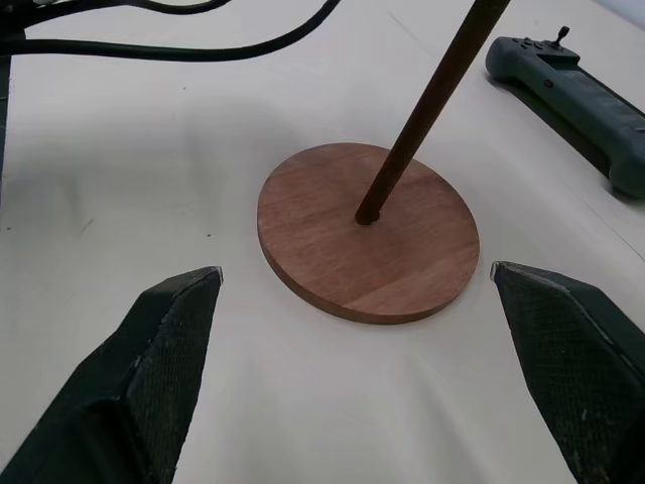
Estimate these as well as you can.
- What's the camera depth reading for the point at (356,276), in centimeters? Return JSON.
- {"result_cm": 21.6}
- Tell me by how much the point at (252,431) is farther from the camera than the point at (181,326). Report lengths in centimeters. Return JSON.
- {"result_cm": 8.6}
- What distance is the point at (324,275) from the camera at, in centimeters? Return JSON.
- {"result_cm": 21.3}
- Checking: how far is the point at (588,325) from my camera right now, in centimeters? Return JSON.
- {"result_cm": 6.7}
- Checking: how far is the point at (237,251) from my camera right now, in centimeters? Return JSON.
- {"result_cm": 22.7}
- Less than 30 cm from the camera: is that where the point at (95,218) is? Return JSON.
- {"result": true}
